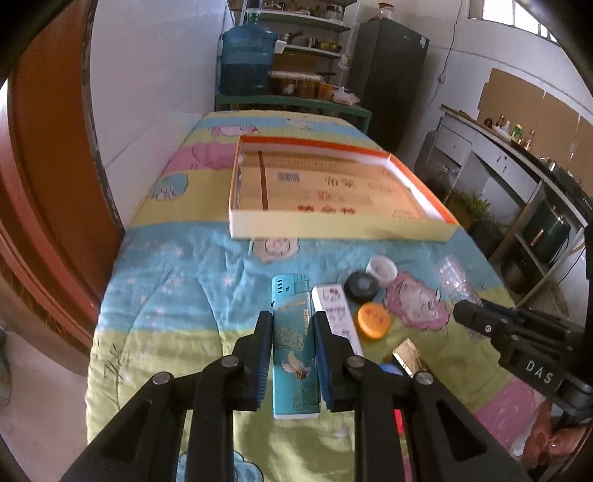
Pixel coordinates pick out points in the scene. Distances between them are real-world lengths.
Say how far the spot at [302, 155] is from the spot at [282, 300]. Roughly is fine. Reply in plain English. Straight line: 33 cm.
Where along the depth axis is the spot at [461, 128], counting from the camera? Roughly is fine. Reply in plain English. About 94 cm.
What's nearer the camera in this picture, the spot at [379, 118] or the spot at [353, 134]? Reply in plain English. Closer: the spot at [353, 134]
